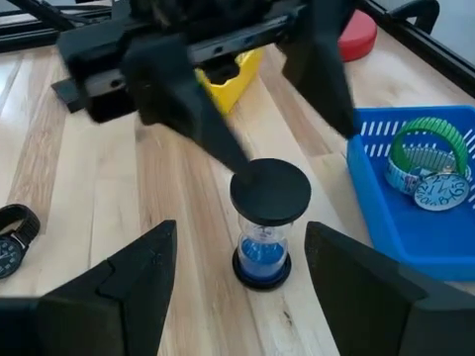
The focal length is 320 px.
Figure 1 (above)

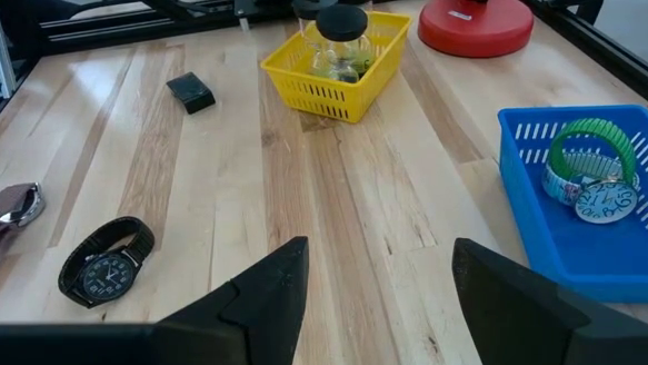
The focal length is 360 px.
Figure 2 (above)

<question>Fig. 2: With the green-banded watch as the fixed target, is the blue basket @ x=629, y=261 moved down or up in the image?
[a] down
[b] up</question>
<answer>b</answer>
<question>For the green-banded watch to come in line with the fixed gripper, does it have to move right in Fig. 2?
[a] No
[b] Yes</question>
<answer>a</answer>
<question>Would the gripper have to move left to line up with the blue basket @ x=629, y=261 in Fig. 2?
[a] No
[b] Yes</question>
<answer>a</answer>
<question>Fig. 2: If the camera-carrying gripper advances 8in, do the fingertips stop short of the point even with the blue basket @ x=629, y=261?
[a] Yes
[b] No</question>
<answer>b</answer>
